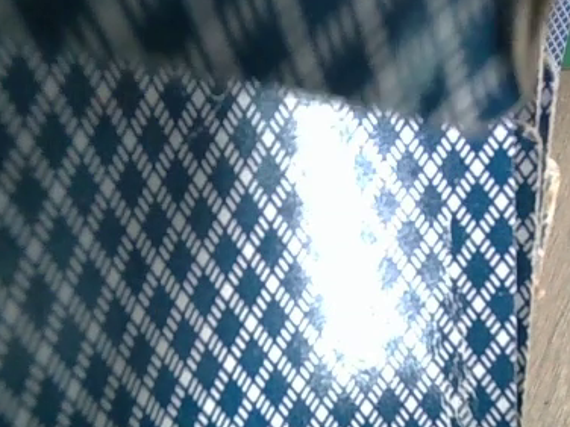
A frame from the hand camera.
The spot at [569, 417] sits deeper in the scene than the spot at [387, 412], by twenty-three centimetres.
The distance between the lens and the spot at [519, 332] is five centimetres.
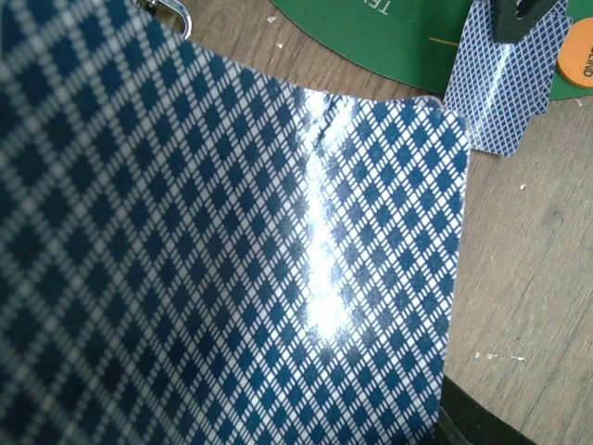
The distance between the lens and the spot at [157, 195] is five centimetres.
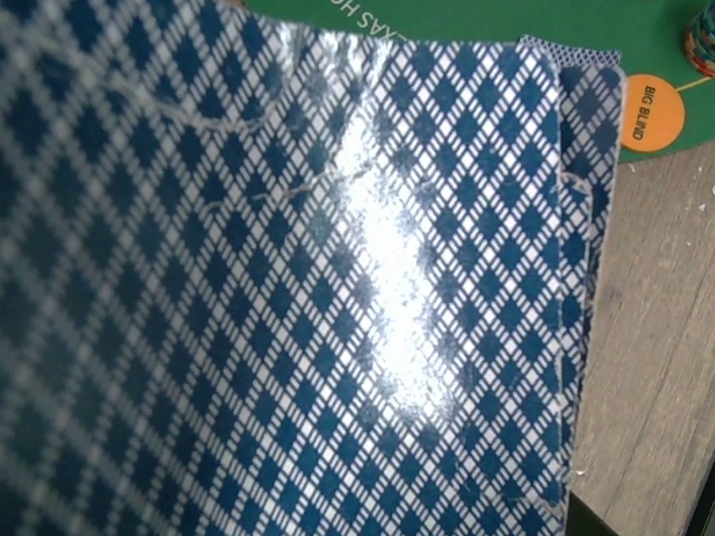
The distance between the lens and the spot at [698, 415] is twenty-nine centimetres.
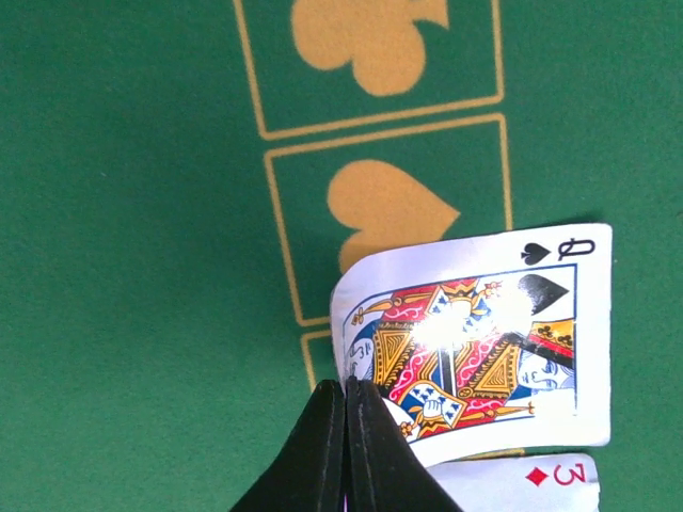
The distance between the lens and the spot at [454, 216] is ten centimetres.
